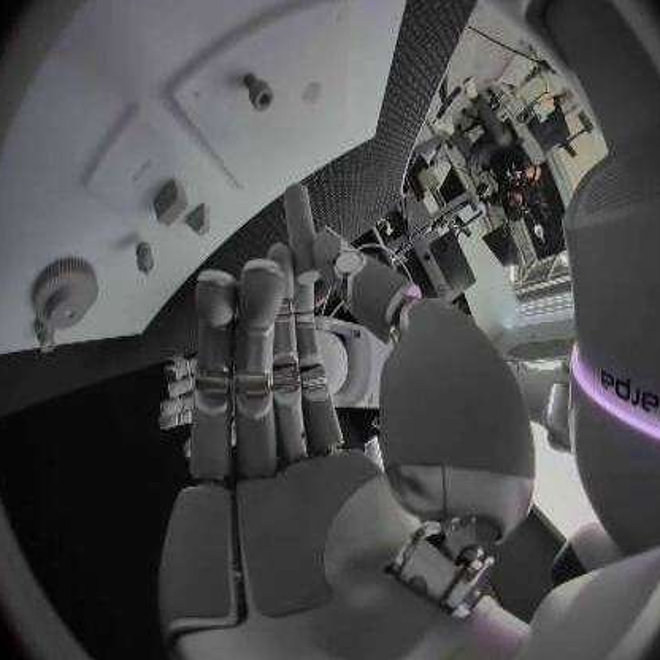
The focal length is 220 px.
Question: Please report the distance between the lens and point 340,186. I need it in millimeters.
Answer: 297

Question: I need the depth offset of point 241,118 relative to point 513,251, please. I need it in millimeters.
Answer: -1955

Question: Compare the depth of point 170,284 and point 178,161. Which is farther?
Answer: point 170,284

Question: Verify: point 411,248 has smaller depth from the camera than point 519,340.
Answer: yes

